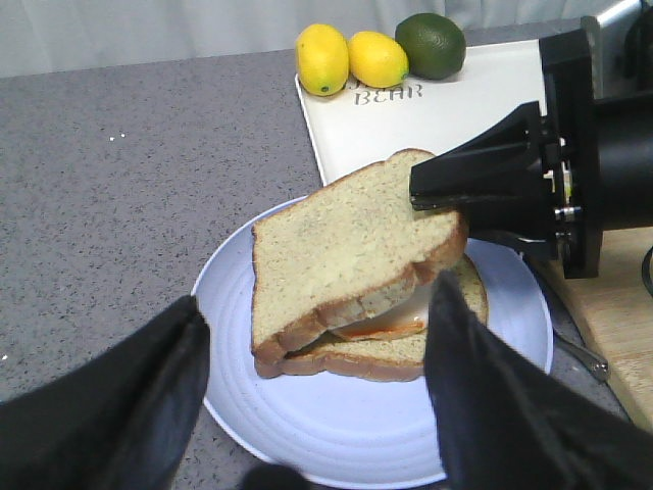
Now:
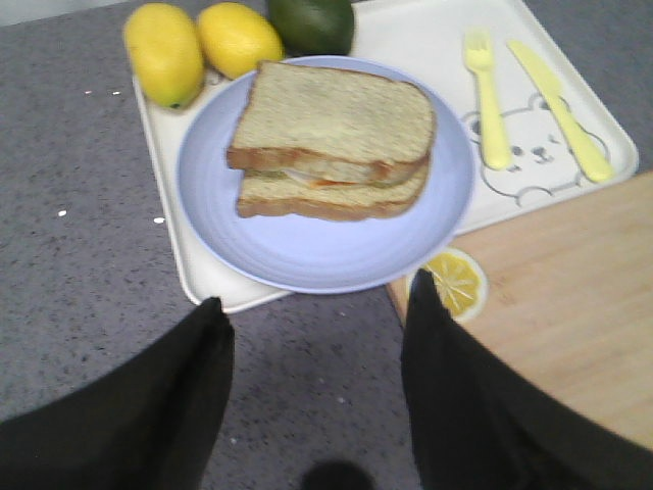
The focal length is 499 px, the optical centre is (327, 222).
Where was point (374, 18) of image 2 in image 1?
[482, 59]
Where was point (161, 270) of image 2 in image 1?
[302, 184]
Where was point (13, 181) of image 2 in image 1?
[199, 130]
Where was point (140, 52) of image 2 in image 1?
[307, 49]
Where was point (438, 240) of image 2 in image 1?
hidden
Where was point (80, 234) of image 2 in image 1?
[243, 160]
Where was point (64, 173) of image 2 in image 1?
[236, 129]
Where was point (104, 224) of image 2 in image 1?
[261, 156]
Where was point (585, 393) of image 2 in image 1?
out of view
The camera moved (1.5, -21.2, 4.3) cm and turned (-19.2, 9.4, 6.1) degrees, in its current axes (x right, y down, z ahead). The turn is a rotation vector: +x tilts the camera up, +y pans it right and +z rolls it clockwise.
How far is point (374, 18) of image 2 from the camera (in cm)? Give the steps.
In image 1: (482, 59)
Lens distortion: small
Corrected for the turn = (482, 59) rotated by (19.2, -9.4, -6.1) degrees = (386, -162)
Shift in y = -162 - 18 = -180 px
Pixels from centre = -162 - 222 = -384 px
Depth = (focal length × move down - pixels from centre × move ahead) / shift = (499 × (-21.2) - (-384) × 4.3) / (-180) = (-10578.8 - (-1651.2)) / (-180) = -8927.6 / (-180) = 49.6 cm
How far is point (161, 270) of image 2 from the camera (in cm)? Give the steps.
In image 1: (302, 184)
Lens distortion: small
Corrected for the turn = (302, 184) rotated by (19.2, -9.4, -6.1) degrees = (198, 9)
Shift in y = 9 - 270 = -261 px
Pixels from centre = 9 - 222 = -213 px
Depth = (focal length × move down - pixels from centre × move ahead) / shift = (499 × (-21.2) - (-213) × 4.3) / (-261) = (-10578.8 - (-915.9)) / (-261) = -9662.9 / (-261) = 37.0 cm
